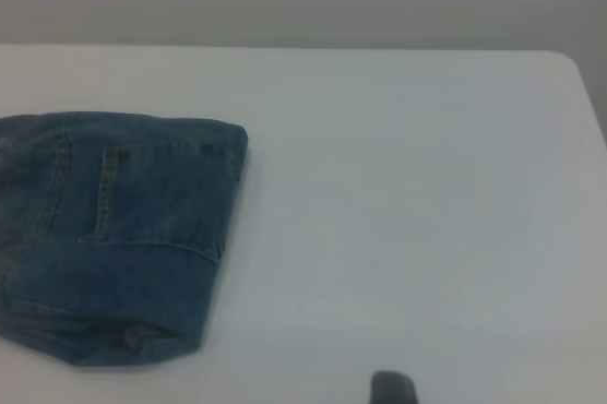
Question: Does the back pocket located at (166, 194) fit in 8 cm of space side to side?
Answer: No

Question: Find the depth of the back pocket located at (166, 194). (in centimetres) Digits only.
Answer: 53

